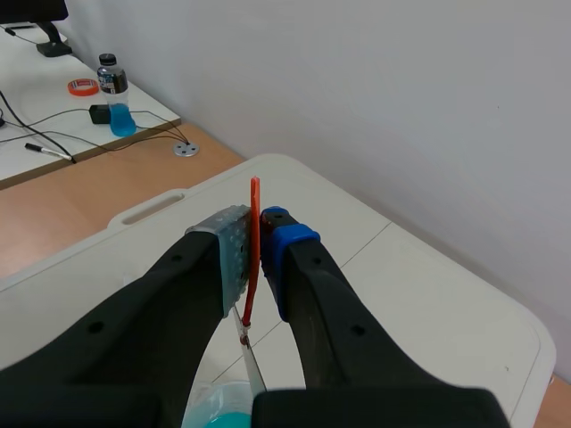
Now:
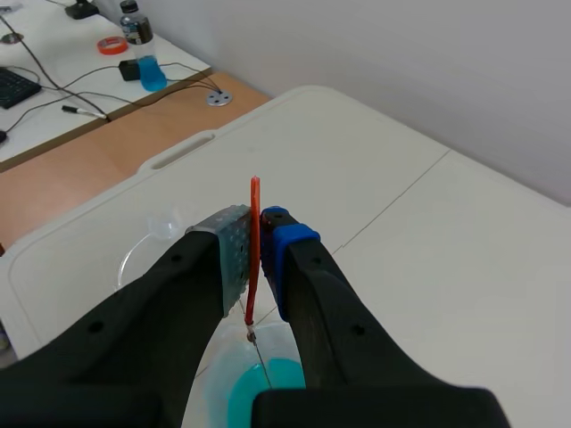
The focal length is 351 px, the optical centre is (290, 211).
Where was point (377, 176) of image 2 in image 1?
[329, 242]
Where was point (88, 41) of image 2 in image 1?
[59, 80]
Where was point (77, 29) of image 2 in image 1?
[47, 67]
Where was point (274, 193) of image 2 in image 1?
hidden
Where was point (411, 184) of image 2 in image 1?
[358, 250]
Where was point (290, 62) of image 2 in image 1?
[256, 125]
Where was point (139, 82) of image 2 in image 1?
[108, 126]
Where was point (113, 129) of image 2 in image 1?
[78, 172]
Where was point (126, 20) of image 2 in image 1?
[103, 70]
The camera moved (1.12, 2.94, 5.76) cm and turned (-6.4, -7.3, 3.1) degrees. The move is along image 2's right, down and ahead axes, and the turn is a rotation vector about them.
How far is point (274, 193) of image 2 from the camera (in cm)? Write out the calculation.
In image 1: hidden, so can't triangulate
Estimated depth ≈ 45.0 cm
